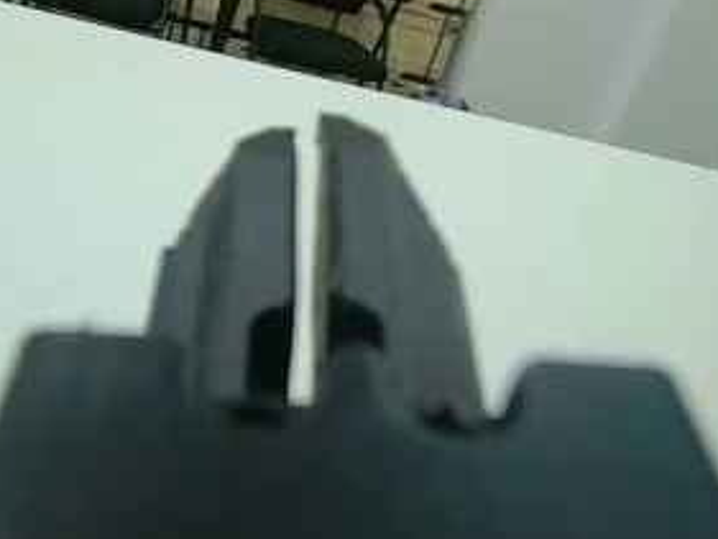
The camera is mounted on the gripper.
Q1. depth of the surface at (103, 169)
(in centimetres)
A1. 37.8 centimetres.

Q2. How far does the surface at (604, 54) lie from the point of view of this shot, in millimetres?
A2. 2728 millimetres.

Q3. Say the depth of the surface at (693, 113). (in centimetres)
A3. 282.6 centimetres.

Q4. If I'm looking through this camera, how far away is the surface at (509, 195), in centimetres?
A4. 51.8 centimetres.

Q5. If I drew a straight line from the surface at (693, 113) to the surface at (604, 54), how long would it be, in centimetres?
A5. 40.7 centimetres.

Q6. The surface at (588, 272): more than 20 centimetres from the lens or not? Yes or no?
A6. Yes.

